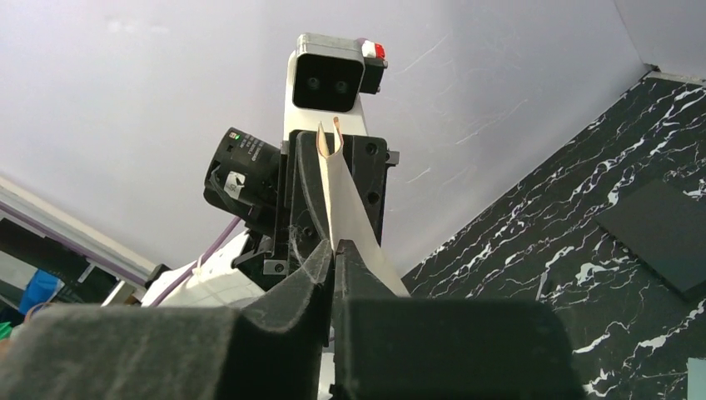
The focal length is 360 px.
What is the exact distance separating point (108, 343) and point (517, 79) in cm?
79.2

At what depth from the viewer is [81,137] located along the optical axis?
0.648 metres

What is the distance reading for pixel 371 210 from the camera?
21.5 cm

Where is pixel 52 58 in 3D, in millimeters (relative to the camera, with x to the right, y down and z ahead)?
(-496, -238, 587)

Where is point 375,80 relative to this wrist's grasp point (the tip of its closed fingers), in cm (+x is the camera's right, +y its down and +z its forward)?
(2.2, -9.7, 8.3)

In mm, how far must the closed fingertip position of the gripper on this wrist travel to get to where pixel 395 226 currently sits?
676

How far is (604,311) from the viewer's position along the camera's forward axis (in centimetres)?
48.5

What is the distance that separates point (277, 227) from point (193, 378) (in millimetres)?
215

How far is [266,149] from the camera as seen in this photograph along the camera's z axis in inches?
11.76

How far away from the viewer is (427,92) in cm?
68.7

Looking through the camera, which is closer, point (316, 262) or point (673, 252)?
point (316, 262)

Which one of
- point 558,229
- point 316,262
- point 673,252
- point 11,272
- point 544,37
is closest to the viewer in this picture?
point 316,262

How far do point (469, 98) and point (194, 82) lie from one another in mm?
512

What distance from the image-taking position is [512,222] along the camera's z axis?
0.697 metres

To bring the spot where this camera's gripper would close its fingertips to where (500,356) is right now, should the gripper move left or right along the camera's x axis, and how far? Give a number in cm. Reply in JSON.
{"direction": "right", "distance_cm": 2.0}

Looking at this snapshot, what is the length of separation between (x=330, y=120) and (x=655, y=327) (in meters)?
0.476

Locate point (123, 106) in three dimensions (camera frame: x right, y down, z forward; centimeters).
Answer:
(-40.7, -17.2, 63.3)

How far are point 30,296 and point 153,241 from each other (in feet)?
7.986

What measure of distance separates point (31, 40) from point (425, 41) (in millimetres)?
649

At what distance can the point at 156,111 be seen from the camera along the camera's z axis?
2.111ft

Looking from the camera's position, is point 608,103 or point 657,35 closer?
point 657,35

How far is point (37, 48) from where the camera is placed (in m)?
0.578

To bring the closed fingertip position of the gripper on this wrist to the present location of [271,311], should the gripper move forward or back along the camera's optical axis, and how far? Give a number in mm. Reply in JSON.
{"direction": "back", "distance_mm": 74}

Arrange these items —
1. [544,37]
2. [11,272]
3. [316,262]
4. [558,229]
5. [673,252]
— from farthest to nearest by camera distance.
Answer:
[11,272], [544,37], [558,229], [673,252], [316,262]

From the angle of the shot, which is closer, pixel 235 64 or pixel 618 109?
pixel 235 64

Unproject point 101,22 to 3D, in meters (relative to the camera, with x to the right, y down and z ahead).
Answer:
(-0.404, -0.291, 0.572)

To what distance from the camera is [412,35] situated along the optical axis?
635 mm
